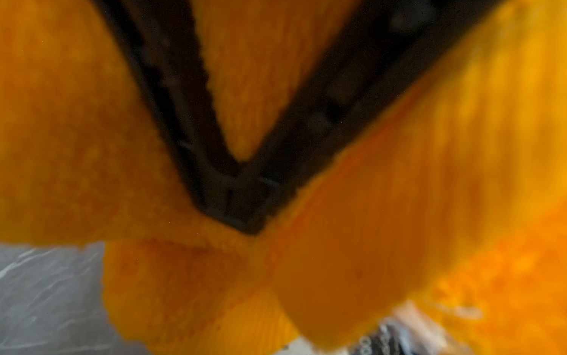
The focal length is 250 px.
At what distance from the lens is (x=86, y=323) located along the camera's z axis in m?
0.121

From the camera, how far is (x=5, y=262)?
0.442ft

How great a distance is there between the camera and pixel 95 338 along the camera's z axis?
0.119m

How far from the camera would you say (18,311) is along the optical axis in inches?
5.07

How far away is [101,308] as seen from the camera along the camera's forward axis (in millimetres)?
121

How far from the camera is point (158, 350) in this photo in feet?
0.196

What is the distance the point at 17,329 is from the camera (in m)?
0.127

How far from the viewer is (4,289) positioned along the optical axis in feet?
0.434

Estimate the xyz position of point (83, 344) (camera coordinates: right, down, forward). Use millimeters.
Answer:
(-89, 70, 120)

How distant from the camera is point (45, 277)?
5.08 inches
